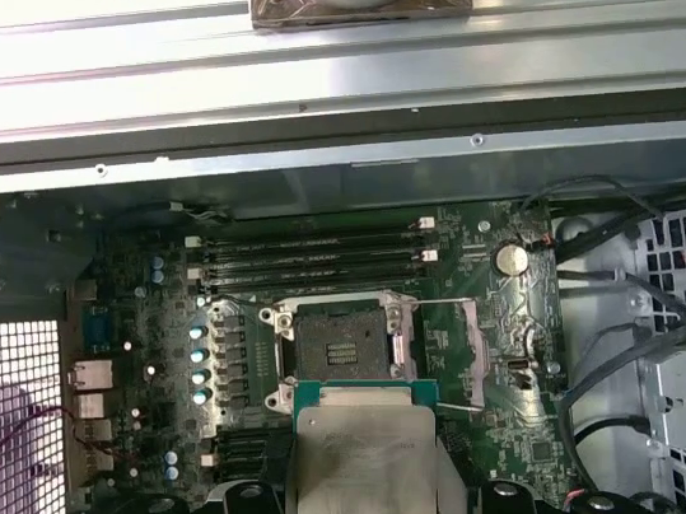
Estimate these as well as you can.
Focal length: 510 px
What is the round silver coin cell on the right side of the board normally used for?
It normally keeps the computer's clock and basic settings powered when the machine is unplugged.
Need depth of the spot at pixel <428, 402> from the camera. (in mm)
171 mm
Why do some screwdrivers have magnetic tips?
A magnetic tip holds steel screws in place so they are easier to position and less likely to drop.
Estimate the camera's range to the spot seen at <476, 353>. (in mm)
324 mm
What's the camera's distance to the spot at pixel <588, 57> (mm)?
362 mm
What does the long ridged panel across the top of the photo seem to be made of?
It seems to be made of bare, shiny metal.
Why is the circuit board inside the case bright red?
The circuit board isn't red; it's green.
